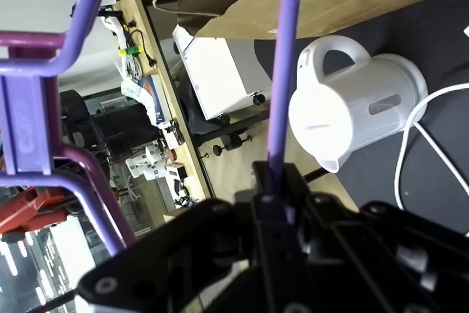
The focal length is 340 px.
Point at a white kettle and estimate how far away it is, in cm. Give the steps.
Position in the image: (352, 106)
Opposite edges: (316, 39), (379, 139)
Size in pixels = √((379 - 316)² + (139 - 39)²) = 118 px
True size ≈ 17.6 cm
Depth = focal length × true size / size in pixels = 340 × 17.6 / 118 = 50.7 cm
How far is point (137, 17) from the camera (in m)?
1.604
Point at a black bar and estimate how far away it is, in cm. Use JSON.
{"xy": [199, 138], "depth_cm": 178.5}
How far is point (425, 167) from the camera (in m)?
0.574
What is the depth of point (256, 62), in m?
1.325
